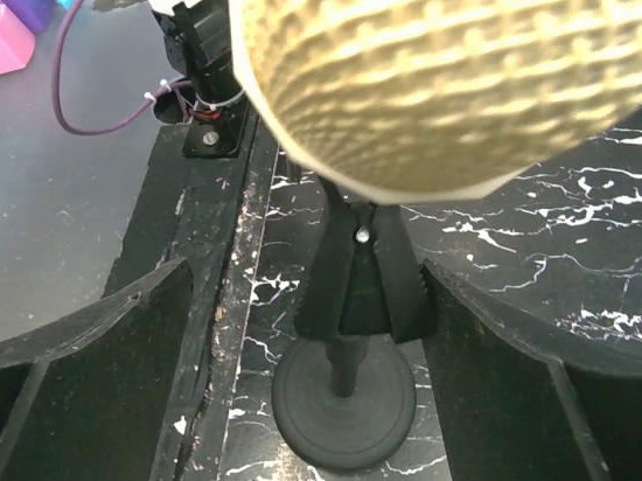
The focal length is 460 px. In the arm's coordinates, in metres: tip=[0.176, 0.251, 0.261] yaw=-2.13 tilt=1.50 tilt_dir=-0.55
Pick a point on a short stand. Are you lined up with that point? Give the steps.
Short stand: pixel (343, 384)
Where the gripper would land, going straight down: (357, 424)
Error right in the picture ≈ -0.006 m
Error up in the picture ≈ 0.020 m
Picture right, in the arm's axes = (cos(yaw), sin(yaw)) = (cos(-2.13), sin(-2.13)) = (-0.531, -0.848)
Picture up, in the arm's axes = (-sin(yaw), cos(yaw)) = (0.848, -0.531)
Move = error right × picture right + error up × picture up = -0.006 × (-0.531, -0.848) + 0.020 × (0.848, -0.531) = (0.020, -0.006) m
Target = tip + move = (0.176, 0.251) + (0.020, -0.006) = (0.196, 0.245) m
Distance to move = √(0.020² + (-0.006)²) = 0.021 m
Lined up (within 0.02 m)? 0.021 ≥ 0.02, so no
